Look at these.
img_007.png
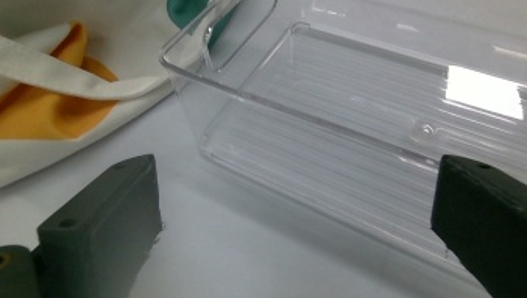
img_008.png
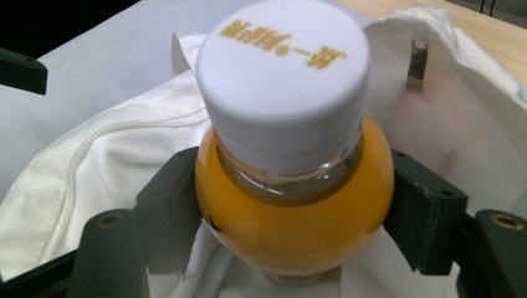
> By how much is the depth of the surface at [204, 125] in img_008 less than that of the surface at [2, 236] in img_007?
1.1 inches.
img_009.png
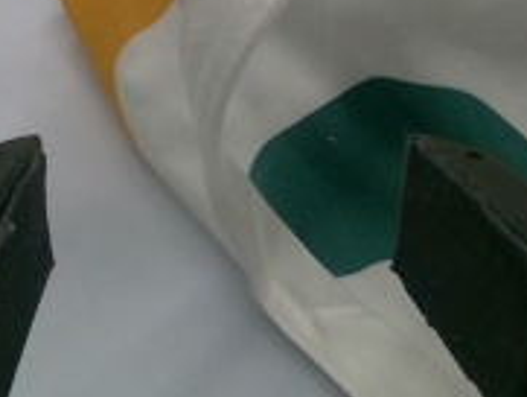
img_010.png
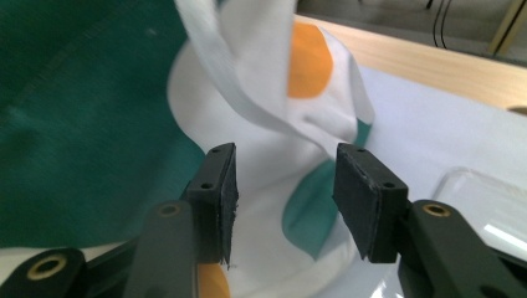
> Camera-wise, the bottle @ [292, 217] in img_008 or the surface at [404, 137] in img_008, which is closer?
The bottle @ [292, 217] in img_008.
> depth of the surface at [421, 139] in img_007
8.4 inches.
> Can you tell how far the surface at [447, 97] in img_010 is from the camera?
11.0 inches.
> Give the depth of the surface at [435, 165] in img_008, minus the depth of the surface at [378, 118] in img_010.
-5.0 inches.
